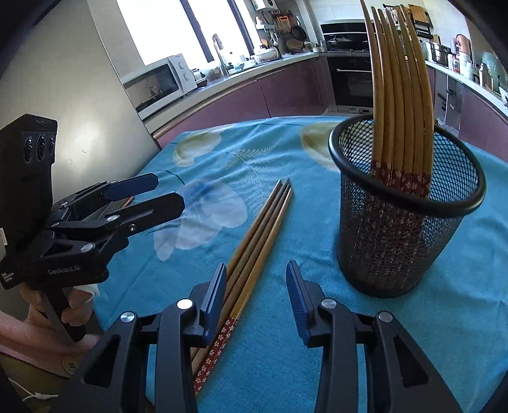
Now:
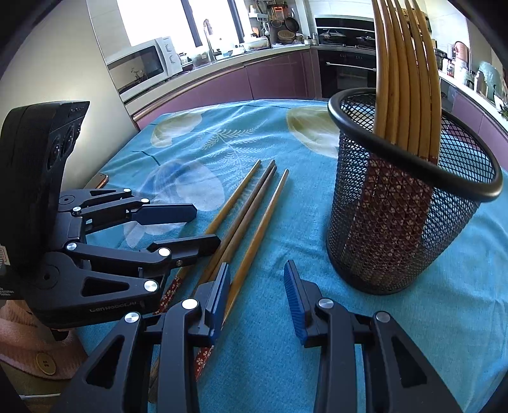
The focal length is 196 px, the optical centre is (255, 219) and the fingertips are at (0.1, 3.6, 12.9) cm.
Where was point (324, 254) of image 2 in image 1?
[335, 263]
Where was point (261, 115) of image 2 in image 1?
[276, 133]
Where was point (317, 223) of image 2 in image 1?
[329, 235]
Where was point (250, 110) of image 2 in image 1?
[265, 128]
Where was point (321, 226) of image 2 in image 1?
[333, 238]
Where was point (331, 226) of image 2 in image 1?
[340, 237]
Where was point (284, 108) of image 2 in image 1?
[298, 126]
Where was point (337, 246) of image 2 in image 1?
[345, 255]
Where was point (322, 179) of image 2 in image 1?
[334, 195]
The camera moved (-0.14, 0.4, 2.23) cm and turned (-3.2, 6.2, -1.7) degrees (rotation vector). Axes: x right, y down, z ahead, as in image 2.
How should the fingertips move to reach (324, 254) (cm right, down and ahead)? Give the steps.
Same point in image 1: (335, 263)
Lens distortion: too large to triangulate
Estimated depth ≈ 12.9 cm
Right of the camera ≈ 4.8 cm
Down from the camera ≈ 2.4 cm
Offset = (right, down, depth) - fingertips = (4.8, 2.4, 12.9) - (0.1, 3.6, 12.9) = (4.7, -1.2, 0.0) cm
Between the fingers? maybe
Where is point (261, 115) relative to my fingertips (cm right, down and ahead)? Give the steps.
Same point in image 1: (276, 133)
Lens distortion: too large to triangulate
Estimated depth ≈ 27.0 cm
Right of the camera ≈ 0.9 cm
Down from the camera ≈ -16.1 cm
Offset = (right, down, depth) - fingertips = (0.9, -16.1, 27.0) - (0.1, 3.6, 12.9) = (0.8, -19.7, 14.1) cm
Between the fingers? no
